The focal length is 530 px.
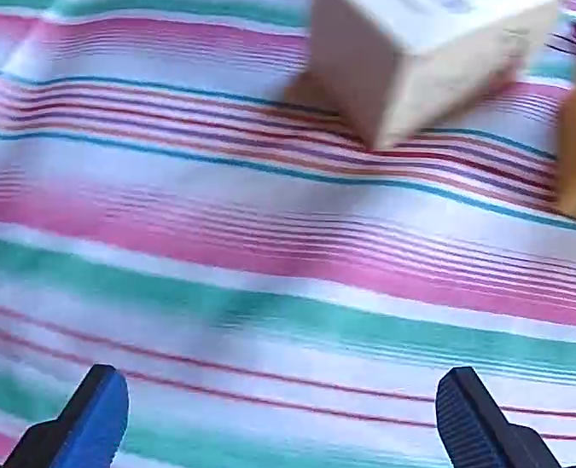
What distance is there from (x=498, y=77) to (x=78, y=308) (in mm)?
181

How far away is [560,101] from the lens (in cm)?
20.5

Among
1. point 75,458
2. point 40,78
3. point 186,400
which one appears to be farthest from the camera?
point 40,78

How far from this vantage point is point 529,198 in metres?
0.184

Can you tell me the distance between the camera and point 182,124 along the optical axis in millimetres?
193

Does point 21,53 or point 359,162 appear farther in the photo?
point 21,53

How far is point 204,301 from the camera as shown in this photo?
16.2cm

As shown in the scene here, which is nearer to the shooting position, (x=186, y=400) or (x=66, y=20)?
(x=186, y=400)

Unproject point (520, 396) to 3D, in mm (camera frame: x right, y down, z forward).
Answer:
(74, 52, 150)

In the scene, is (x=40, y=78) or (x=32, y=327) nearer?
(x=32, y=327)

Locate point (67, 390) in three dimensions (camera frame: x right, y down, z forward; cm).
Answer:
(-6.8, 4.8, 14.6)

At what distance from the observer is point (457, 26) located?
153mm

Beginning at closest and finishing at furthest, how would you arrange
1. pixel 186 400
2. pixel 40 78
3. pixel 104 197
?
1. pixel 186 400
2. pixel 104 197
3. pixel 40 78

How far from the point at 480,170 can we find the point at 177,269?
4.53 inches

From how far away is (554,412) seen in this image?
148 millimetres

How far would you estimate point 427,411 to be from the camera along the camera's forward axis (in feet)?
0.487

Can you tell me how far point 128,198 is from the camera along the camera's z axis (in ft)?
0.584

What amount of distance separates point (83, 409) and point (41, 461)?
0.017 meters

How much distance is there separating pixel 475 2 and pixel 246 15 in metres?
0.106

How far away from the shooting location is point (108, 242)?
0.558ft

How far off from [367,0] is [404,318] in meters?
0.102

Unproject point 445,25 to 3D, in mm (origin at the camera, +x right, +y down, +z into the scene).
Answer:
(50, -66, 153)
